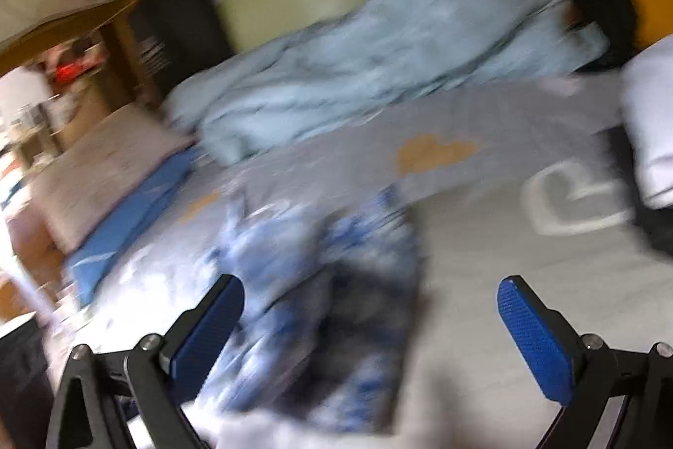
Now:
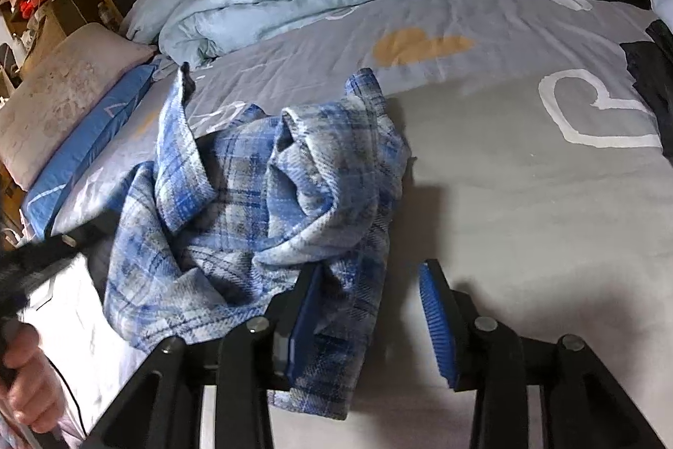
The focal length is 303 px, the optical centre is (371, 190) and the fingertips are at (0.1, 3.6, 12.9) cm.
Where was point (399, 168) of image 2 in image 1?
[414, 266]
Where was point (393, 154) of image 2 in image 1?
[410, 257]
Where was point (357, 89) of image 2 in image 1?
[382, 206]
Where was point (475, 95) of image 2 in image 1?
[476, 200]
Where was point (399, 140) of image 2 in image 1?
[415, 244]
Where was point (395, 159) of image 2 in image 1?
[412, 260]
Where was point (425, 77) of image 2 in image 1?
[436, 185]
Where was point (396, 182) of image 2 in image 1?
[413, 276]
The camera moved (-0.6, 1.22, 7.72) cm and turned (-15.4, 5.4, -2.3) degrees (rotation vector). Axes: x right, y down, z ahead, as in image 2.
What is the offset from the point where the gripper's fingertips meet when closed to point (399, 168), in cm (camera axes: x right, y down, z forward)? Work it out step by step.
In image 1: (414, 266)
Lens distortion: too large to triangulate
Estimated depth ≈ 19.2 cm
Right of the camera = (x - centre x) · depth / focal length = (399 - 371) · 19.2 / 303 = 1.8 cm
Down from the camera = (y - centre y) · depth / focal length = (168 - 190) · 19.2 / 303 = -1.4 cm
Offset = (right, down, depth) - fingertips = (1.8, -1.4, 19.2) - (0.1, 3.6, 12.9) = (1.7, -5.0, 6.3) cm
Between the fingers? no
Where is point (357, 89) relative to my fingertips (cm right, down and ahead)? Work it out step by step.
In image 1: (382, 206)
Lens distortion: too large to triangulate
Estimated depth ≈ 23.2 cm
Right of the camera ≈ -1.2 cm
Down from the camera ≈ -8.1 cm
Offset = (right, down, depth) - fingertips = (-1.2, -8.1, 23.2) - (0.1, 3.6, 12.9) = (-1.3, -11.7, 10.3) cm
Between the fingers? no
